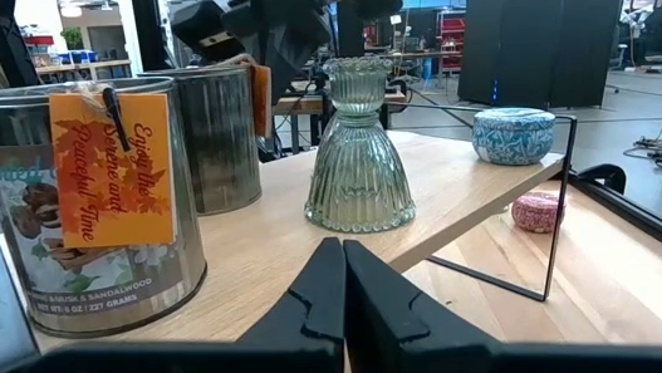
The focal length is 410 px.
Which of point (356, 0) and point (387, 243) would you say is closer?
point (387, 243)

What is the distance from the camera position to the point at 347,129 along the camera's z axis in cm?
24.3

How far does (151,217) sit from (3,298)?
0.051 metres

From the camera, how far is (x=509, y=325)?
380mm

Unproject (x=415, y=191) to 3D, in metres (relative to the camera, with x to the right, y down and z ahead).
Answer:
(0.059, 0.004, 0.297)

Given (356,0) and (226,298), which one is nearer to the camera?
(226,298)

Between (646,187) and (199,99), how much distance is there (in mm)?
3953

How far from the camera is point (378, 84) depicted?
229 millimetres

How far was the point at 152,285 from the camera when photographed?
154mm

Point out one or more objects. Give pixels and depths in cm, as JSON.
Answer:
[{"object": "green holder", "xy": [359, 153], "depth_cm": 23.9}]

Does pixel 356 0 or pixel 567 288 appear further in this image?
pixel 567 288

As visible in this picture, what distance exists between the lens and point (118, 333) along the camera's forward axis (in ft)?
0.492

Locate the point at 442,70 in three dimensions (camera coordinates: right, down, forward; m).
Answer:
(1.227, -1.278, 4.611)

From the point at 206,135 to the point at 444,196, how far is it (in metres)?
0.163

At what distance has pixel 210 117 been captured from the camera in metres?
0.254

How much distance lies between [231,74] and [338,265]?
201 mm

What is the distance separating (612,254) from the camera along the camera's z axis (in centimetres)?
49.8

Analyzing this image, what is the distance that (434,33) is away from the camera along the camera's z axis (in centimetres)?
428.7
